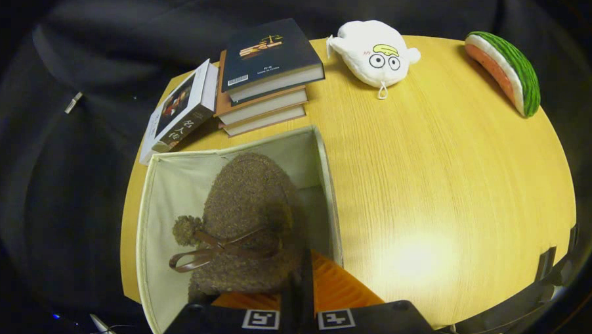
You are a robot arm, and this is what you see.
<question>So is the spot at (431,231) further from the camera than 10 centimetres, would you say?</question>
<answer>Yep.</answer>
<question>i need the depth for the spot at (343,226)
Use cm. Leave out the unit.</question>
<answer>30.3</answer>
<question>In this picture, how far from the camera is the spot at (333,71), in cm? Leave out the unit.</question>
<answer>44.5</answer>
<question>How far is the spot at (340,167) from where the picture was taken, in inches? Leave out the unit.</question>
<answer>13.6</answer>
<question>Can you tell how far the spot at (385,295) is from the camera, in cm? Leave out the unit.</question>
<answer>23.7</answer>
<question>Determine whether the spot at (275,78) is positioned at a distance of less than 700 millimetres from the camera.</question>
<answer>Yep.</answer>
